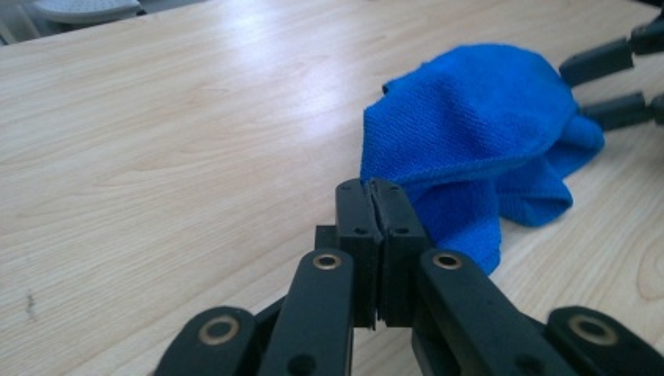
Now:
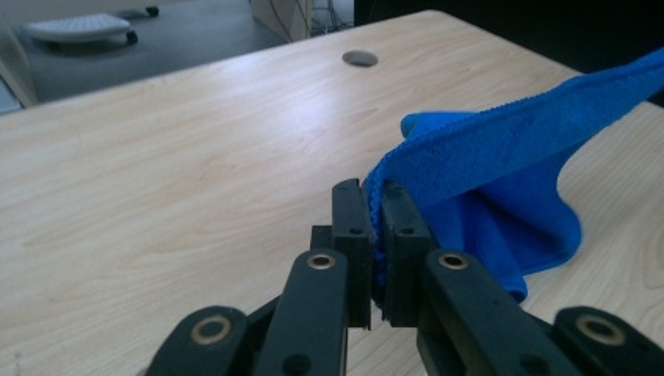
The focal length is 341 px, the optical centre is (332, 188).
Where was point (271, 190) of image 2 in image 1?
[266, 111]
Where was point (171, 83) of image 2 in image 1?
[164, 19]
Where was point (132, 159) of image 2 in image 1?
[118, 86]
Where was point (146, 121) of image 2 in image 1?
[135, 52]
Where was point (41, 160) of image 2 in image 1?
[22, 89]
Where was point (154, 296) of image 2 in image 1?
[131, 211]
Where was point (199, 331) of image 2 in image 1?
on the gripper
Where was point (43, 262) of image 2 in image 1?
[15, 180]
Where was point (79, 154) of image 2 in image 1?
[62, 83]
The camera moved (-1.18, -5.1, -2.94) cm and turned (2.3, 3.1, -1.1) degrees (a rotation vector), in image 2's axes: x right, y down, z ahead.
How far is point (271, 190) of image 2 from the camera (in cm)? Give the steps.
In image 1: (266, 111)
Lens distortion: small
Without the rotation = (266, 111) rotated by (-2.3, -3.1, 1.1) degrees = (249, 123)
Shift in y = 123 − 190 = -67 px
Pixels from centre = 123 − 188 = -65 px
Depth = (focal length × move down − pixels from centre × move ahead) ÷ shift = (341 × (-5.1) − (-65) × (-2.94)) ÷ (-67) = (-1739.1 − 191.1) ÷ (-67) = -1930.2 ÷ (-67) = 28.8 cm
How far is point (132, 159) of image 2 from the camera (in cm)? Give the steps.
In image 1: (118, 86)
Lens distortion: small
Without the rotation = (118, 86) rotated by (-2.3, -3.1, 1.1) degrees = (96, 93)
Shift in y = 93 − 159 = -66 px
Pixels from centre = 93 − 188 = -95 px
Depth = (focal length × move down − pixels from centre × move ahead) ÷ shift = (341 × (-5.1) − (-95) × (-2.94)) ÷ (-66) = (-1739.1 − 279.3) ÷ (-66) = -2018.4 ÷ (-66) = 30.6 cm
